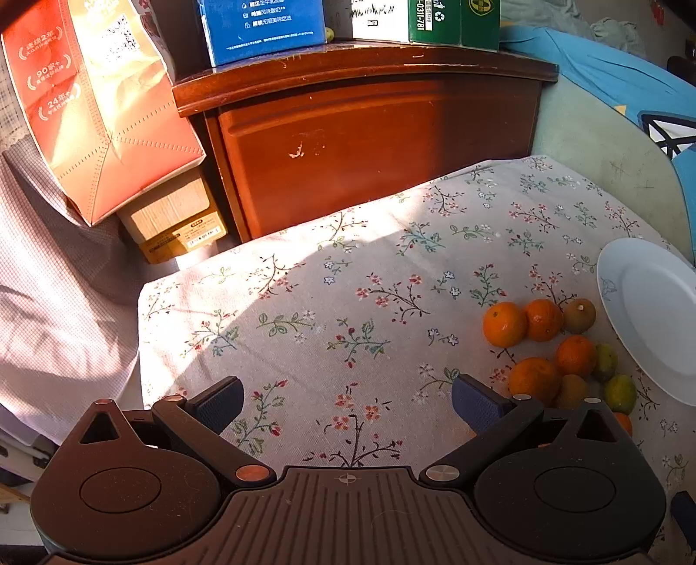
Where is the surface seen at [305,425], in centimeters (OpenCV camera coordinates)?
(-2.7, 7.7, 18.8)

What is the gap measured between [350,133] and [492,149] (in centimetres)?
22.6

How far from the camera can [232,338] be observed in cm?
23.5

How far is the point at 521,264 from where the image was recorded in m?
0.27

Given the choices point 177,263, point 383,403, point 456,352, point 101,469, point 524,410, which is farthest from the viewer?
point 177,263

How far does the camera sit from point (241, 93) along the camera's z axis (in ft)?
0.69

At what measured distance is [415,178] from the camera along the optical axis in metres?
0.37

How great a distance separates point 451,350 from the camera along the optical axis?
0.722ft

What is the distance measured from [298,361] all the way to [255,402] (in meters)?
0.04

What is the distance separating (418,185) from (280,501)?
1.230 ft

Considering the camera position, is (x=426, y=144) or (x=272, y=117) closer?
(x=272, y=117)

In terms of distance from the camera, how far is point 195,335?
0.24 metres

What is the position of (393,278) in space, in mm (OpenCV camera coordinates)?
(37, -18, 269)

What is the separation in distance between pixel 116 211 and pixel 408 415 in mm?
378

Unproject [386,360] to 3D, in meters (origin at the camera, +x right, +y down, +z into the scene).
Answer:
(0.026, 0.042, 0.218)

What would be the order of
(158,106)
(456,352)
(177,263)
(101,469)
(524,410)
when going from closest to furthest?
(101,469), (524,410), (456,352), (158,106), (177,263)

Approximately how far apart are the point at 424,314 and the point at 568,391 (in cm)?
12.2

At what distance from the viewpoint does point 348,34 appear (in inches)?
13.39

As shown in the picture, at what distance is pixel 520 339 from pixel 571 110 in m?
0.39

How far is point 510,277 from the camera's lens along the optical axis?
10.30 inches

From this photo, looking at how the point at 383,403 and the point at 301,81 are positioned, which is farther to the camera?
the point at 301,81

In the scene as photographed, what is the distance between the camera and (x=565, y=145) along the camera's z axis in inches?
14.59

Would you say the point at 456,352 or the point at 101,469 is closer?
the point at 101,469
